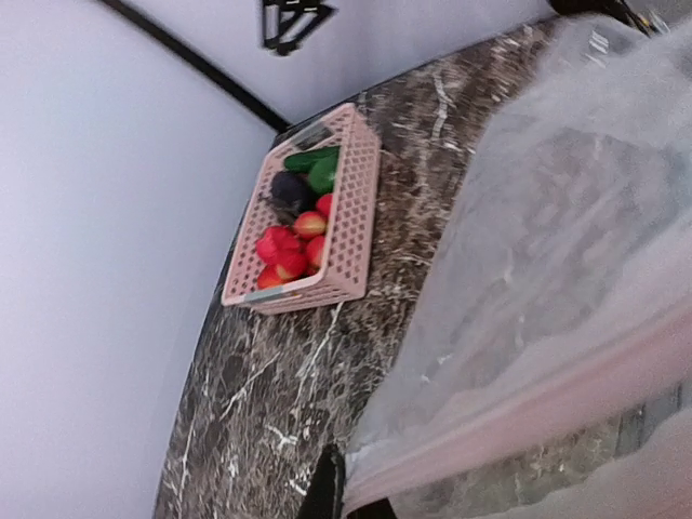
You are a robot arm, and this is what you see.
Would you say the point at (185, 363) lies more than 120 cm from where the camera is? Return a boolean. False
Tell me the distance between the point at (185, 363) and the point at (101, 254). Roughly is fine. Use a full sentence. As the crow flies, the point at (185, 363) to the point at (101, 254) is 28 cm.
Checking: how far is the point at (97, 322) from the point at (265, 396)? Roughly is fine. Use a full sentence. distance from the point at (97, 322) to the point at (265, 396) is roughly 37 cm
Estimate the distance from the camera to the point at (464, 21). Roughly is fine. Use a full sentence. Judging by eye, the point at (464, 21) is 54 cm from the camera.
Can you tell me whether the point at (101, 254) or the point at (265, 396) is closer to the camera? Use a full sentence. Between the point at (101, 254) and the point at (265, 396), the one closer to the camera is the point at (265, 396).
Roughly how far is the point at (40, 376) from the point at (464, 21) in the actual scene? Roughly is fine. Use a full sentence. The distance of the point at (40, 376) from the point at (464, 21) is about 99 cm.
